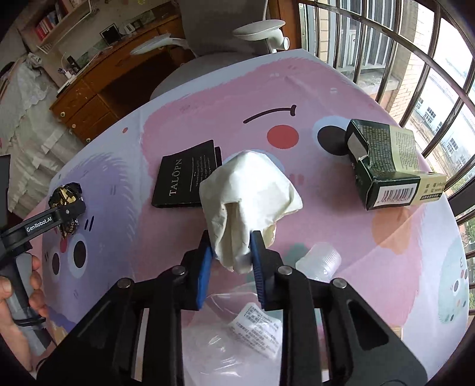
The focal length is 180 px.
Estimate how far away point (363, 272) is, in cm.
10.7
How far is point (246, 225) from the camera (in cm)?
10.9
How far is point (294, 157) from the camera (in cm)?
16.5
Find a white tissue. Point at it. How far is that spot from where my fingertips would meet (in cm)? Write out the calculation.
Where the fingertips would meet: pixel (232, 237), depth ~ 12.9 cm
White tissue: pixel (246, 194), depth ~ 11.2 cm
Forward = object depth - fingertip depth = 11.2 - 12.9 = -1.7 cm
Right of the fingertips ~ 0.8 cm
Down from the fingertips ~ -3.2 cm
Total distance = sqrt(forward**2 + right**2 + down**2) = sqrt((-1.7)**2 + 0.8**2 + (-3.2)**2) = 3.7 cm
